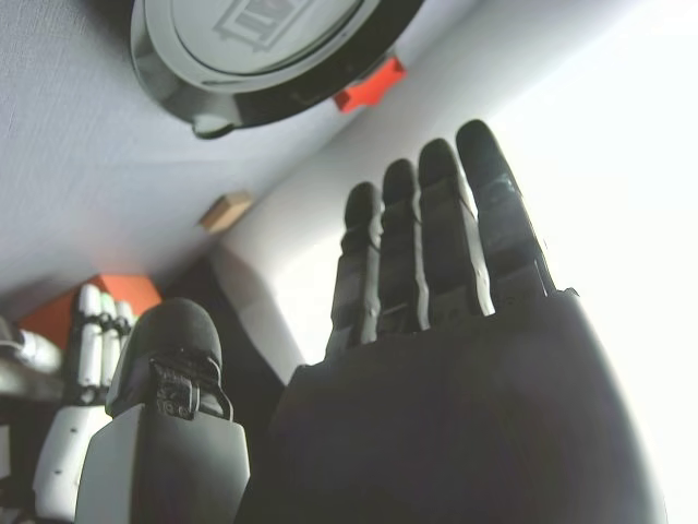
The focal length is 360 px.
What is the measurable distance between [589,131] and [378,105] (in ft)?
0.625

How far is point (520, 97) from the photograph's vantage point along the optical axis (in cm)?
31.0

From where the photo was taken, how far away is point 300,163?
39.7 cm

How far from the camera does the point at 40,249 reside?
0.265 m

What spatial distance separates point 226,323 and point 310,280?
0.220 m

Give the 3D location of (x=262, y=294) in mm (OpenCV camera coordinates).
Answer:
(-159, 22, 514)

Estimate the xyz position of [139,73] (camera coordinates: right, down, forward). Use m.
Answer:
(-0.094, -0.082, 0.142)

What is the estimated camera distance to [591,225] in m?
0.346

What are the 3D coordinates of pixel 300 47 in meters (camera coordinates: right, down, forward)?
(-0.044, -0.139, 0.215)

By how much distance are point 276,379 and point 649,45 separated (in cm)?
59.9

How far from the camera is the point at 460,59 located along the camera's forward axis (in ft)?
1.012

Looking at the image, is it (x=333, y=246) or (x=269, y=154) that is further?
(x=333, y=246)

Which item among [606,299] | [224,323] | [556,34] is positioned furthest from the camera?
[224,323]

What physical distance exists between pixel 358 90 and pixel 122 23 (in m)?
0.166

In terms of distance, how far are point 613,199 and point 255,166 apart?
335 millimetres

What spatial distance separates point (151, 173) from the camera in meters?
0.255

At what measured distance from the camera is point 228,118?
21.5 centimetres

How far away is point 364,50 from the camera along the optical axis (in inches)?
9.14

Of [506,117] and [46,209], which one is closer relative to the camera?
[46,209]

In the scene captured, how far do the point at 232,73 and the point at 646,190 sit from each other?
13.53 inches

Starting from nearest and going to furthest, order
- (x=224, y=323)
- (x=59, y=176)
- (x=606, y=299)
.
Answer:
(x=59, y=176) < (x=606, y=299) < (x=224, y=323)

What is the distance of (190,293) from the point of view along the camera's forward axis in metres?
0.604

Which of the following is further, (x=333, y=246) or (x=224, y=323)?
(x=224, y=323)
